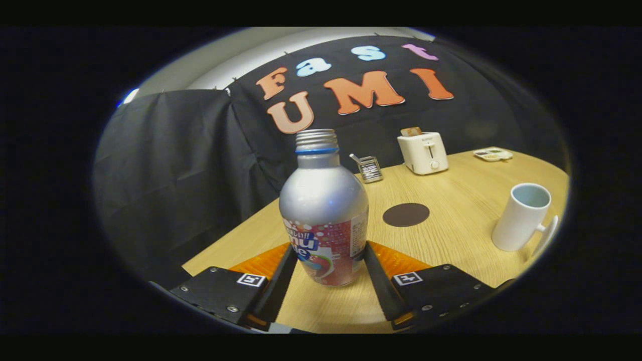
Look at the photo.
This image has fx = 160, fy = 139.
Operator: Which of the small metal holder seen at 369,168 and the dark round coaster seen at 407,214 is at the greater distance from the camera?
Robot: The small metal holder
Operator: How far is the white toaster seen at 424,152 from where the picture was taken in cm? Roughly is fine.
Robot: 44 cm
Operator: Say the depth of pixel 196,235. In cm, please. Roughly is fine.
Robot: 76 cm
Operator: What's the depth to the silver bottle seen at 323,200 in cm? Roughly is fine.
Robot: 10 cm
